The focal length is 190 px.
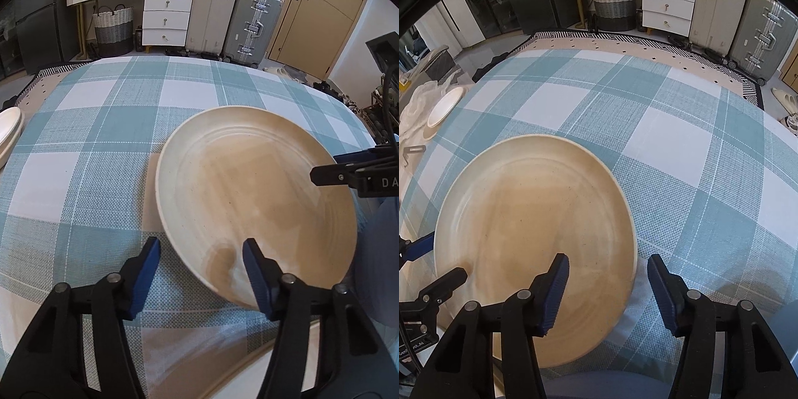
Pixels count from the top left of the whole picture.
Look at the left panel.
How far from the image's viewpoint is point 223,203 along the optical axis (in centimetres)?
15.4

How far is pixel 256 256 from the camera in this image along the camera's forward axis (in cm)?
9.5

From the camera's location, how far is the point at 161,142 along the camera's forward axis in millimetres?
179

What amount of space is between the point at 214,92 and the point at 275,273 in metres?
0.243

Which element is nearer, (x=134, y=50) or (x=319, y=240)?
(x=319, y=240)

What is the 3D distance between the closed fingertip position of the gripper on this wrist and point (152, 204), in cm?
5.0

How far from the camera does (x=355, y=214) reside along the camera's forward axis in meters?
0.144

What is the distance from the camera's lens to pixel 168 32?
1017 mm

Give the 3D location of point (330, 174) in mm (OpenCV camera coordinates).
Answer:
(112, -20, 133)

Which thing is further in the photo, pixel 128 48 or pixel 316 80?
pixel 316 80

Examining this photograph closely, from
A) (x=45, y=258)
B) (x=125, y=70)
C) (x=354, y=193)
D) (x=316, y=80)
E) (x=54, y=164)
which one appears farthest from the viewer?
(x=316, y=80)

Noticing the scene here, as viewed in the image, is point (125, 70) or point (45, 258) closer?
point (45, 258)

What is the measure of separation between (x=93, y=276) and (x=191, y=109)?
7.98 inches

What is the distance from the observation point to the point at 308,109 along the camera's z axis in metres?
0.274

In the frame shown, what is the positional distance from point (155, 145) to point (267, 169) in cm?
11.2

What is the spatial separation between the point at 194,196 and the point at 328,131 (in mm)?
270

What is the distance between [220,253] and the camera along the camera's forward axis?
13.5cm

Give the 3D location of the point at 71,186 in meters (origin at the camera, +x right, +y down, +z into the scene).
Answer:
(-0.115, -0.010, 0.142)

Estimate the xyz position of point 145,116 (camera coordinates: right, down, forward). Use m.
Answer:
(-0.061, -0.093, 0.193)

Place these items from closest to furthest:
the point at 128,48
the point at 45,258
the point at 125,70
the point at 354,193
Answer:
the point at 45,258, the point at 354,193, the point at 125,70, the point at 128,48

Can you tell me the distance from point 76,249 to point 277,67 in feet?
7.331

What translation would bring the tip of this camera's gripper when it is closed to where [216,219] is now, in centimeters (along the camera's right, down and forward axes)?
(1.2, -1.4, 1.6)

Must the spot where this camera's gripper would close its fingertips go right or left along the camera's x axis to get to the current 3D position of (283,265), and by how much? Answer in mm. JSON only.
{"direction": "right", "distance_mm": 67}

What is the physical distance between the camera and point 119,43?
105.7 centimetres

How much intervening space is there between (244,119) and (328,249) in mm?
154

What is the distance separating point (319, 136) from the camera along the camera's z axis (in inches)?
9.27

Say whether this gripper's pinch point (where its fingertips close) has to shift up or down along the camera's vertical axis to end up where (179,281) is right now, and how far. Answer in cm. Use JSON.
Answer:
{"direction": "down", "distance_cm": 2.8}
